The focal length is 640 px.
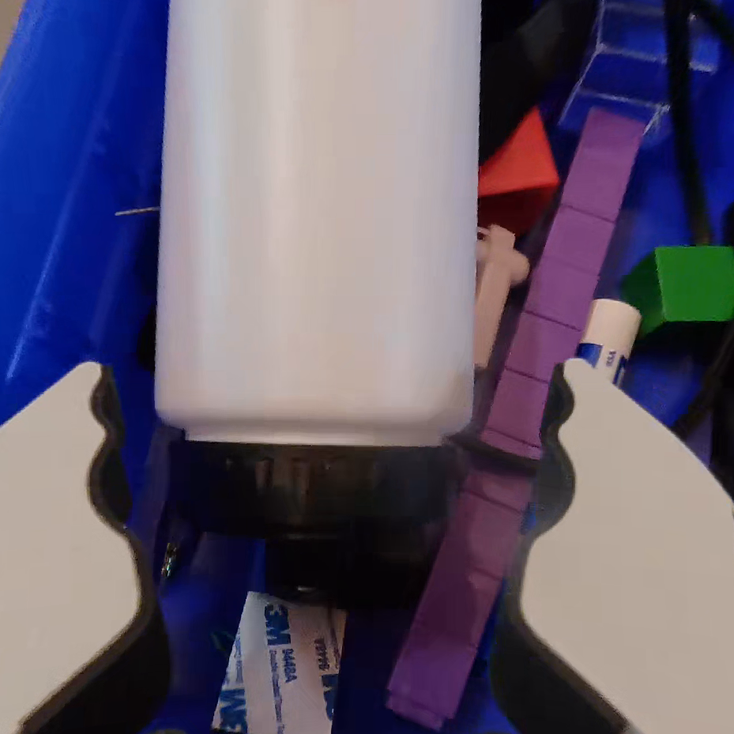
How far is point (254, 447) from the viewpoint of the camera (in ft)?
0.388

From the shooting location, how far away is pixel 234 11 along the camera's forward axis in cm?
12.8

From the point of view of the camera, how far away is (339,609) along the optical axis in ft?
0.606

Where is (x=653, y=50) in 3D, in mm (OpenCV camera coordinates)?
(91, -100, 217)

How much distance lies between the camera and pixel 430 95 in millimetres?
130

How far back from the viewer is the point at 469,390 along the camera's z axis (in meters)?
0.132

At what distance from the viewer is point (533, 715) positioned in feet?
0.230

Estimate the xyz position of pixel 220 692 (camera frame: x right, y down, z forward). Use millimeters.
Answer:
(-43, 95, 177)

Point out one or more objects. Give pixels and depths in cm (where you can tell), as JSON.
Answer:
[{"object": "purple segmented strip", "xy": [525, 439]}, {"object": "green cube", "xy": [690, 284], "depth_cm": 20.3}, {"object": "black cap", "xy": [308, 480], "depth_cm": 11.8}, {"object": "red block", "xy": [517, 169], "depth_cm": 20.6}, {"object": "tall white bottle", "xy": [320, 111], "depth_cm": 12.4}]

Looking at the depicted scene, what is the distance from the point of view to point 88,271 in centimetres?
15.3

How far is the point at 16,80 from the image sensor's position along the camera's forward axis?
123 mm
